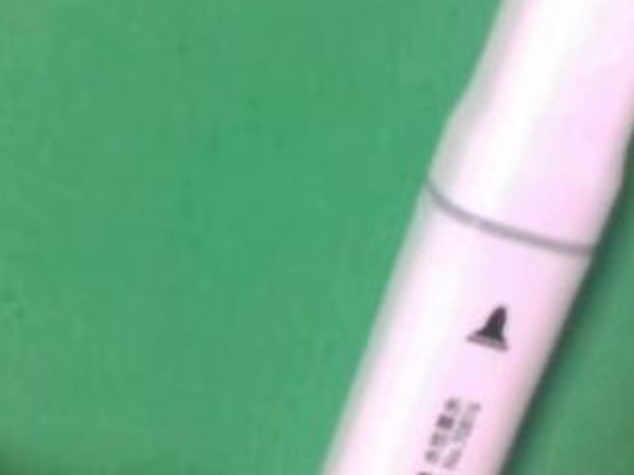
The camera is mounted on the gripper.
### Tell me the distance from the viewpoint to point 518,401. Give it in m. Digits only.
0.122

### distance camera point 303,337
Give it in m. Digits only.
0.137

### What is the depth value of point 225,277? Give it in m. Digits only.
0.134

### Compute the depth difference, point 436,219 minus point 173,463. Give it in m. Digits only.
-0.023

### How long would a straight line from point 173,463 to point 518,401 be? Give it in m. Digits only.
0.042

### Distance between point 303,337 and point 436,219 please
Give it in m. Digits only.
0.026

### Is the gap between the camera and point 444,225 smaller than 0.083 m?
no

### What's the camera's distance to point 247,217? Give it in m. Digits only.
0.132

